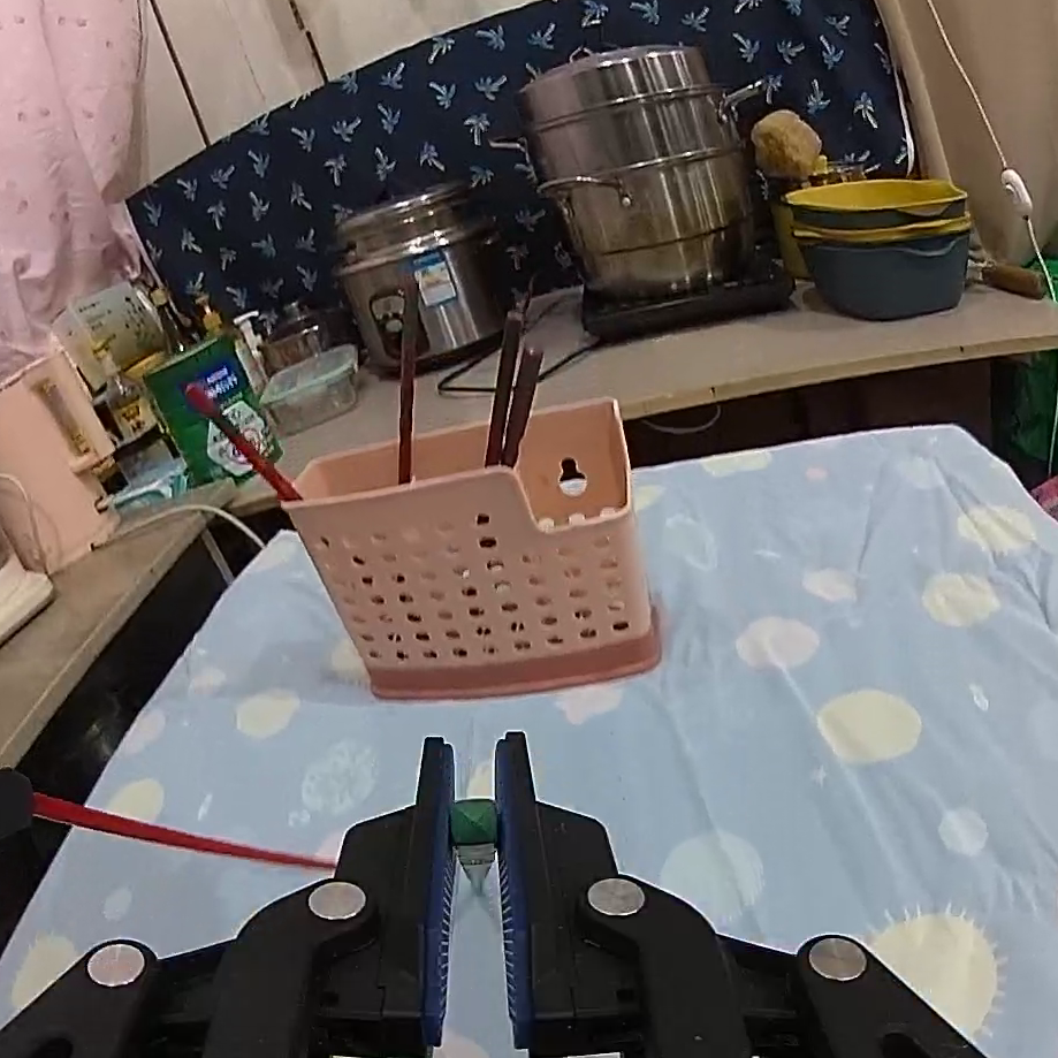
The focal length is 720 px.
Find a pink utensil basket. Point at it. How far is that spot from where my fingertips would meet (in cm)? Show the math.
Where the fingertips would meet: pixel (481, 781), depth ≈ 12.9 cm
Pink utensil basket: pixel (467, 581), depth ≈ 38.9 cm
Ahead = object depth - fingertip depth = 38.9 - 12.9 = 26.0 cm
Right of the fingertips ≈ -0.5 cm
Down from the fingertips ≈ -3.8 cm
Total distance = sqrt(ahead^2 + right^2 + down^2) = sqrt(26.0^2 + (-0.5)^2 + (-3.8)^2) = 26.3 cm
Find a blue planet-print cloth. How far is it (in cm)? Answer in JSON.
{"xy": [908, 727], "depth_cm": 30.1}
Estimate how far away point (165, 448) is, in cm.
102.9
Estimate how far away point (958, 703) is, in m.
0.299
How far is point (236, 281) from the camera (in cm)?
129.7
